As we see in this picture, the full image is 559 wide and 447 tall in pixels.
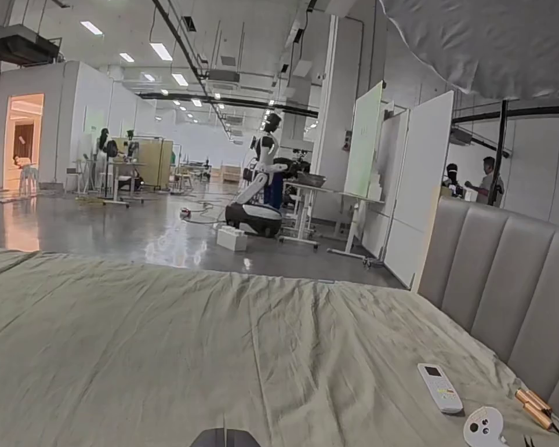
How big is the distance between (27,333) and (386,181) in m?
3.883

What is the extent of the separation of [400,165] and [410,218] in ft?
2.451

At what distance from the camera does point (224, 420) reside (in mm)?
366

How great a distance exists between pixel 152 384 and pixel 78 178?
22.797 feet

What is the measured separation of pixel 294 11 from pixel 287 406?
760.5 cm

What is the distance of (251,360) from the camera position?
0.526 m

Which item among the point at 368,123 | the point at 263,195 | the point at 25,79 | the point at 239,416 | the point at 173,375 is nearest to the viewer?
the point at 239,416

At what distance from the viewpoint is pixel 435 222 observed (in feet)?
3.450

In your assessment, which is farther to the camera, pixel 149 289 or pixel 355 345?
pixel 149 289

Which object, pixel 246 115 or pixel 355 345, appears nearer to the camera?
pixel 355 345

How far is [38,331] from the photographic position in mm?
455

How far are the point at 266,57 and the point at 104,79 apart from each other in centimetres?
382.9

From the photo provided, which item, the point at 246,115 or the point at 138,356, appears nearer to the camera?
the point at 138,356

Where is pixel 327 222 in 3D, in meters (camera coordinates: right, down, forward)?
(0.833, -0.034, 5.752)

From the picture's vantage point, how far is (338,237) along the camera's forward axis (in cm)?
499.8

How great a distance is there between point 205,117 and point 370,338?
23.721ft

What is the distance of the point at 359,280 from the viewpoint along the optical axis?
9.866 feet

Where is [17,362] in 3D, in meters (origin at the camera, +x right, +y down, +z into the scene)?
(-0.398, 0.196, 0.359)

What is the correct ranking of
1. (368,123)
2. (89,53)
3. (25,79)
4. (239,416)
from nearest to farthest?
(239,416) → (368,123) → (25,79) → (89,53)

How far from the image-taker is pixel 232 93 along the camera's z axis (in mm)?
7484

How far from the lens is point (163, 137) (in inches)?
276.69

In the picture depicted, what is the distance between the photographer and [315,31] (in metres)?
6.464

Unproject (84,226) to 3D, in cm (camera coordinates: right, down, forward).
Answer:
(-238.1, -5.0, 359.2)
